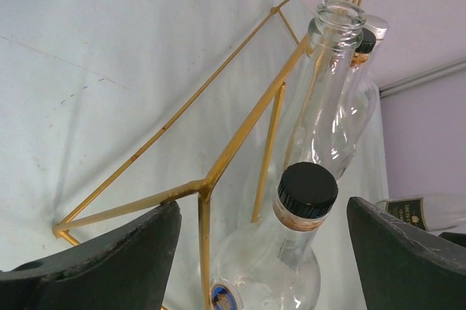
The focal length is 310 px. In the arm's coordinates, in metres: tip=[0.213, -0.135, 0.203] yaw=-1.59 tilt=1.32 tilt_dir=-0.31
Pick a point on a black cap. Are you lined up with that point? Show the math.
Black cap: at (309, 185)
Going straight down, the gripper lands at: (97, 233)
Gap right in the image ≈ 0.014 m
Gap up in the image ≈ 0.009 m
Image right, in the arm's axes = (cos(yaw), sin(yaw)) = (cos(-1.59), sin(-1.59)) = (-0.019, -1.000)
Image up, in the arm's axes = (-sin(yaw), cos(yaw)) = (1.000, -0.019)
Move = gap right * image right + gap up * image up = 0.014 * (-0.019, -1.000) + 0.009 * (1.000, -0.019) = (0.009, -0.014) m
Target = tip + move = (0.213, -0.135) + (0.009, -0.014) = (0.222, -0.149) m
Length of the move = sqrt(0.009^2 + (-0.014)^2) = 0.017 m
Lined up (within 0.02 m)? 0.017 < 0.02, so yes
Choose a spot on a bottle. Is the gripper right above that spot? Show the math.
Bottle: at (266, 271)
Going straight down, the gripper lands at: (97, 233)
Gap right in the image ≈ 0.049 m
Gap up in the image ≈ -0.032 m
Image right, in the arm's axes = (cos(yaw), sin(yaw)) = (cos(-1.59), sin(-1.59)) = (-0.019, -1.000)
Image up, in the arm's axes = (-sin(yaw), cos(yaw)) = (1.000, -0.019)
Move = gap right * image right + gap up * image up = 0.049 * (-0.019, -1.000) + (-0.032) * (1.000, -0.019) = (-0.033, -0.048) m
Target = tip + move = (0.213, -0.135) + (-0.033, -0.048) = (0.180, -0.183) m
Length of the move = sqrt((-0.033)^2 + (-0.048)^2) = 0.058 m
Lined up (within 0.02 m)? 0.058 >= 0.02, so no
